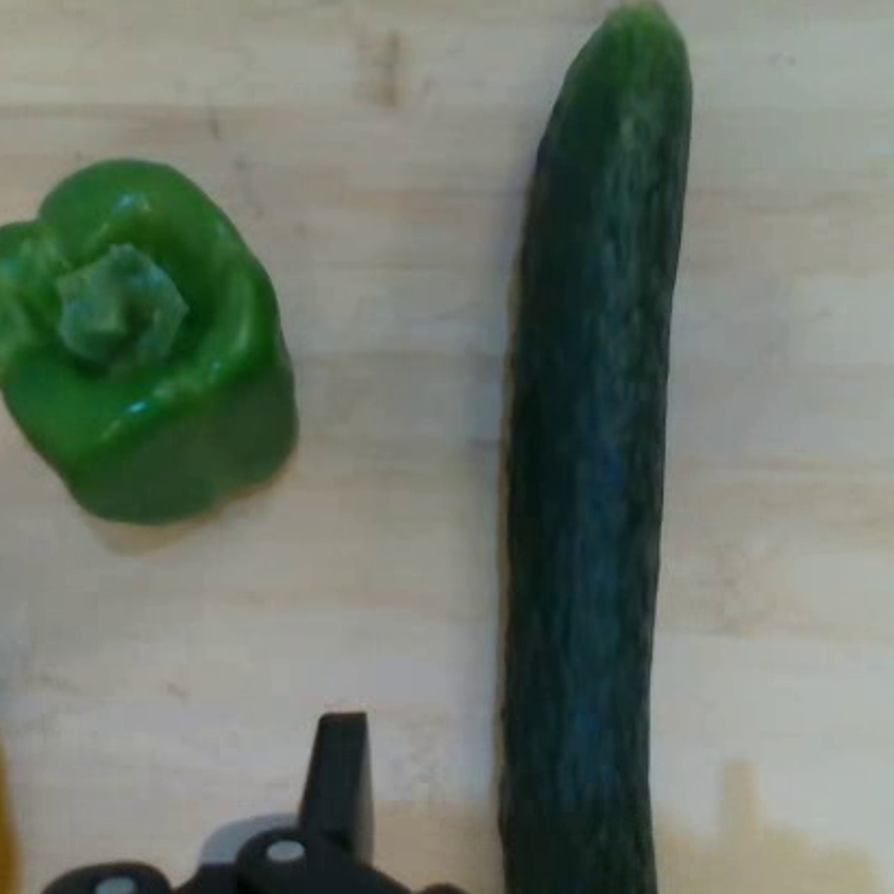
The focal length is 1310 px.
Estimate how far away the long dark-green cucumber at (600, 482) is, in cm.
31.3
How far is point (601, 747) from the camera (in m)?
0.292
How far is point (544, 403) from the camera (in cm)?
31.4
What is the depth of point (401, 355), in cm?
35.5
